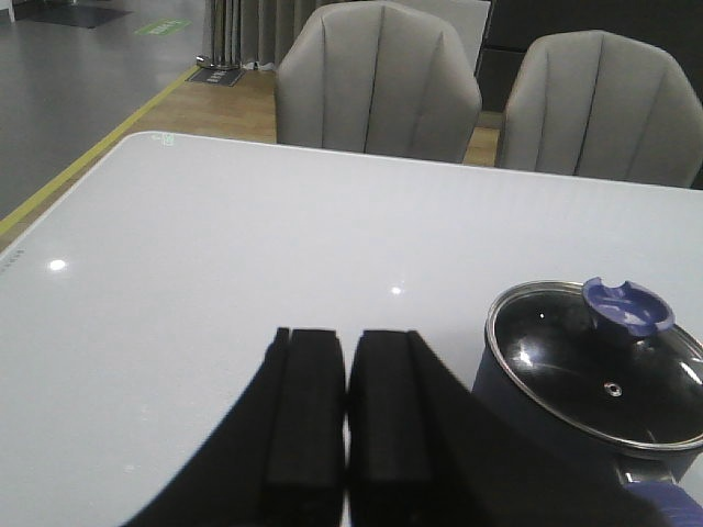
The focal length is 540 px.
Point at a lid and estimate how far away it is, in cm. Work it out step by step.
Position in the image: (623, 379)
Endpoints: (594, 279), (594, 435)
Apparent size = 435 - 279 = 156 px
Actual size ≈ 11.1 cm
Depth = focal length · actual size / apparent size = 540 · 11.1 / 156 = 38.4 cm
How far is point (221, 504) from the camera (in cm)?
6.1
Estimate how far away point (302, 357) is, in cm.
9.9
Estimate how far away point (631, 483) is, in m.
0.33
